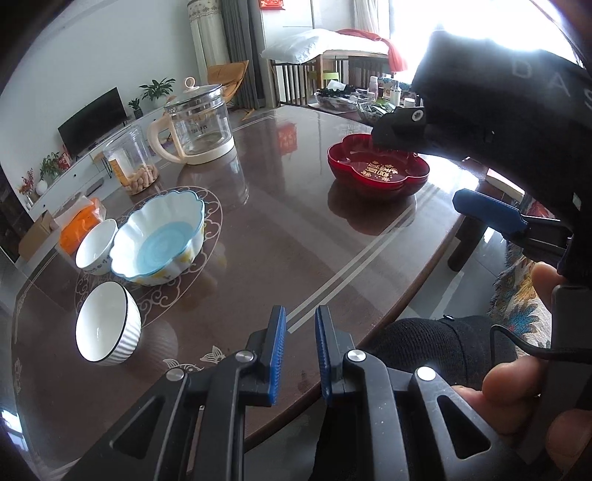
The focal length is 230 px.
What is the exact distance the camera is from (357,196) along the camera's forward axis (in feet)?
1.230

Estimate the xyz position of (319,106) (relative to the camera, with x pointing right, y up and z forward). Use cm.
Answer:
(9.2, 68.5, 89.4)

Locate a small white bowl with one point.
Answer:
(96, 246)

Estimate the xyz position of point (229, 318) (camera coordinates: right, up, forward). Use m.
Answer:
(-0.084, -0.077, 0.256)

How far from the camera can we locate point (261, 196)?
1.292ft

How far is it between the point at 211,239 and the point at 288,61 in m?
1.866

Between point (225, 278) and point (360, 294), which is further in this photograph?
point (225, 278)

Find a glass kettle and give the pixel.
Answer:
(197, 122)

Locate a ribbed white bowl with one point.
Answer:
(107,327)

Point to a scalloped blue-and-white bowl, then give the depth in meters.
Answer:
[160, 237], 0.339 meters

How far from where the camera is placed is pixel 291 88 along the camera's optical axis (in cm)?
200.8

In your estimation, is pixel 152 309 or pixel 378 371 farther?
pixel 152 309

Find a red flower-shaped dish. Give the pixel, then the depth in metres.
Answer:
(379, 171), 0.381 metres

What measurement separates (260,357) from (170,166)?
63.9 centimetres

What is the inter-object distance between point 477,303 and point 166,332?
40.63 inches

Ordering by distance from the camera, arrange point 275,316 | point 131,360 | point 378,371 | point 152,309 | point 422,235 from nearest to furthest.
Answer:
point 378,371
point 275,316
point 131,360
point 152,309
point 422,235

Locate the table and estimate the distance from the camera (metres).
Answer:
[277, 241], 0.325 metres

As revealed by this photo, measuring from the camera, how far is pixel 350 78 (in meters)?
2.593

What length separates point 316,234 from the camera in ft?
1.077

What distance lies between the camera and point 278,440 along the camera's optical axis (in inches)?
22.69

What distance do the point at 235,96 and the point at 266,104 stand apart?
0.443m

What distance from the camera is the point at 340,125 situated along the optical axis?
0.588 metres

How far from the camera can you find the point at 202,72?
1.881m
